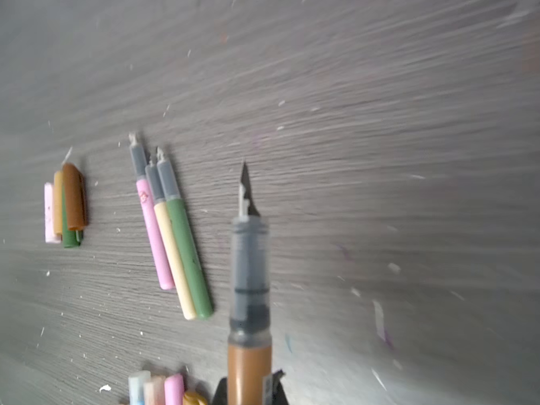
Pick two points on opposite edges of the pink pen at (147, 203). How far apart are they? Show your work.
Actual size: about 12.5 cm
Edges: (132, 133), (167, 289)
Size in pixels = sqrt((167 - 132)^2 + (289 - 133)^2) = 160 px
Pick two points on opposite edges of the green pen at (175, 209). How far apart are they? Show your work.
Actual size: about 12.1 cm
Edges: (159, 147), (205, 317)
Size in pixels = sqrt((205 - 159)^2 + (317 - 147)^2) = 176 px
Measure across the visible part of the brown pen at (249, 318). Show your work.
Actual size: about 1.0 cm
Edges: (230, 318), (269, 318)
Size in pixels = 269 - 230 = 39 px
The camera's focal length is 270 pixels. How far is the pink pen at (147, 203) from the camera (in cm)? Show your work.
Distance from the camera = focal length * actual size / size in pixels = 270 * 12.5 / 160 = 21.1 cm
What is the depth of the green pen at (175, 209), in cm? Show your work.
Distance from the camera = focal length * actual size / size in pixels = 270 * 12.1 / 176 = 18.6 cm
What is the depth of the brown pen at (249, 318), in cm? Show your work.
Distance from the camera = focal length * actual size / size in pixels = 270 * 1.0 / 39 = 6.9 cm
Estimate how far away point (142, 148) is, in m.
0.219
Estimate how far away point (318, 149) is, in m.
0.151
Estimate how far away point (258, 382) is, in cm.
6.7
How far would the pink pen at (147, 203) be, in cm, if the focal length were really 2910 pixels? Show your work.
Distance from the camera = focal length * actual size / size in pixels = 2910 * 12.5 / 160 = 227.3 cm
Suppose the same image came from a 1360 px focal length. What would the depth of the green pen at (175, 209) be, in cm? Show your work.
Distance from the camera = focal length * actual size / size in pixels = 1360 * 12.1 / 176 = 93.5 cm
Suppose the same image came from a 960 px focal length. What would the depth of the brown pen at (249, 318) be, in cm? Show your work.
Distance from the camera = focal length * actual size / size in pixels = 960 * 1.0 / 39 = 24.6 cm
